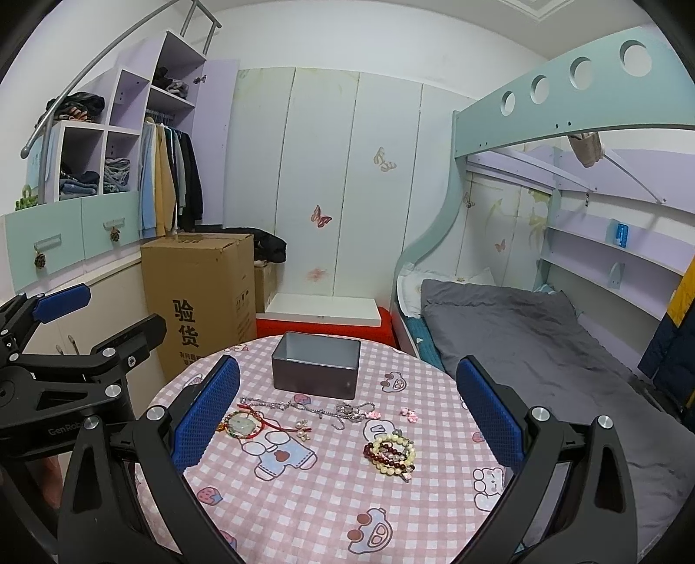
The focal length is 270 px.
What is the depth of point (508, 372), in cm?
81.0
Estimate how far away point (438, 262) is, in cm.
165.7
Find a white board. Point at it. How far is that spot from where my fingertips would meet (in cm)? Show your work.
Where the fingertips would meet: at (348, 356), depth ≈ 12.9 cm
White board: at (387, 108), depth ≈ 135.9 cm
Forward = object depth - fingertip depth = 135.9 - 12.9 = 123.0 cm
Right of the fingertips ≈ 24.4 cm
Down from the fingertips ≈ -108.3 cm
Distance = sqrt(forward^2 + right^2 + down^2) = sqrt(123.0^2 + 24.4^2 + (-108.3)^2) = 165.7 cm
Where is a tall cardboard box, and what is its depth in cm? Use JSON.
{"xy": [199, 280], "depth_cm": 91.8}
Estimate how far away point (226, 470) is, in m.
0.25
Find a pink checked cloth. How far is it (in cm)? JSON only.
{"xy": [283, 498], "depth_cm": 23.4}
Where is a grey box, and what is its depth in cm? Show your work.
Position in the image: (312, 365)
Opposite edges: (271, 360), (357, 370)
Apparent size = sqrt((357 - 271)^2 + (370 - 360)^2) = 87 px
Actual size ≈ 13.9 cm
Distance = focal length * actual size / apparent size = 270 * 13.9 / 87 = 43.1 cm
